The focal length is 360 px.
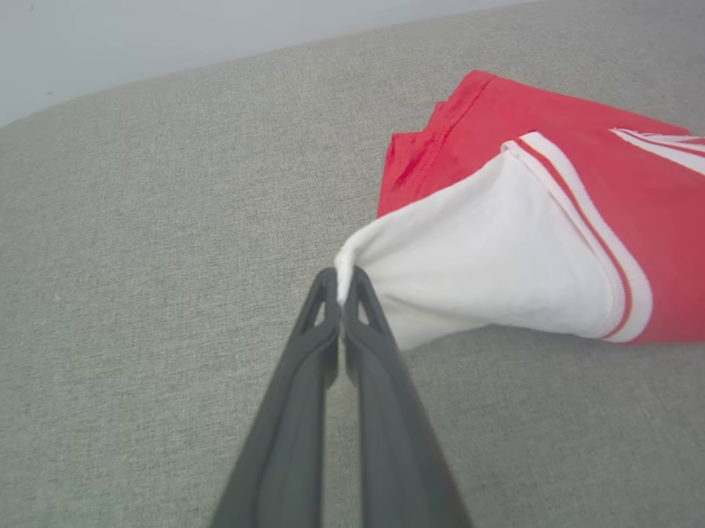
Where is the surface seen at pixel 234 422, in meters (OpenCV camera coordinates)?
(-0.058, 0.079, 0.178)

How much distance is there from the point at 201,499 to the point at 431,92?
301 millimetres

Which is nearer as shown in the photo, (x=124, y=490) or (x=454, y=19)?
(x=124, y=490)

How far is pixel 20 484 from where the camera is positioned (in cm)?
17.5

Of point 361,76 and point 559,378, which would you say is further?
point 361,76

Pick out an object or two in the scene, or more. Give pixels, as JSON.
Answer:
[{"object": "white sleeve", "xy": [474, 271]}]

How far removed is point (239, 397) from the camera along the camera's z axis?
0.18m

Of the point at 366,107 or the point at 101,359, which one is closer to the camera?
the point at 101,359

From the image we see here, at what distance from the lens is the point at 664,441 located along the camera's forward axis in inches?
6.26

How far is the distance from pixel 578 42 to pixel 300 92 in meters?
0.25

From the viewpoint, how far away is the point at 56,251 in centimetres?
24.1

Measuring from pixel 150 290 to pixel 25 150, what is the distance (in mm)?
240

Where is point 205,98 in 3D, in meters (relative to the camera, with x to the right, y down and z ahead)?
(-0.132, -0.149, 0.316)

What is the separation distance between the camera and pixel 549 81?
0.27 m

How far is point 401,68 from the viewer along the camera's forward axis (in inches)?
11.96

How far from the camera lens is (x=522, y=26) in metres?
0.32

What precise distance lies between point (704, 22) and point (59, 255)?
0.58m

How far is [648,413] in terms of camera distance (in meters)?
0.16
